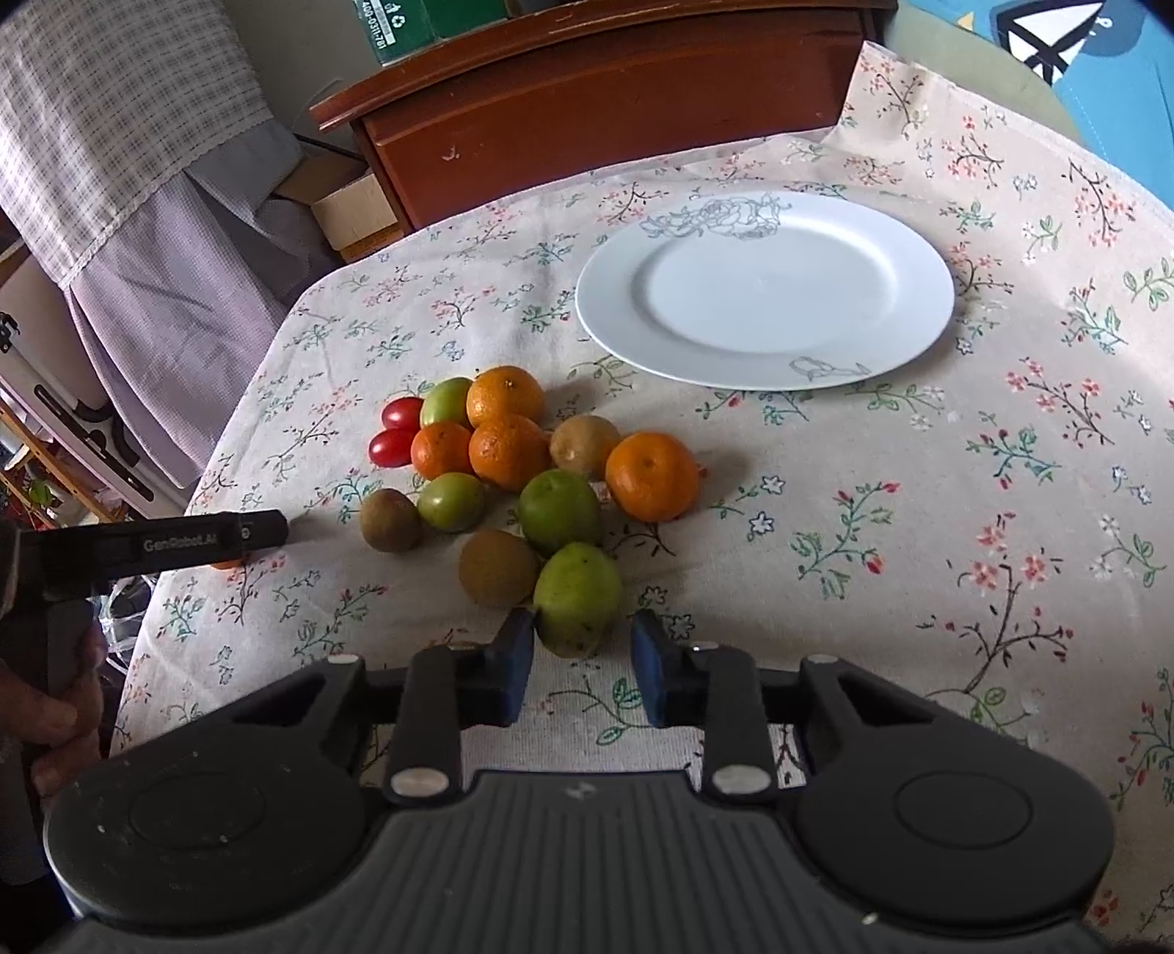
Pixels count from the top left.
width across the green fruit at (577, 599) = 2.8 centimetres
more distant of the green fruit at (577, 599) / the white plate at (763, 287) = the white plate
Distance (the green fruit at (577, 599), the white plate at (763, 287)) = 20.1 centimetres
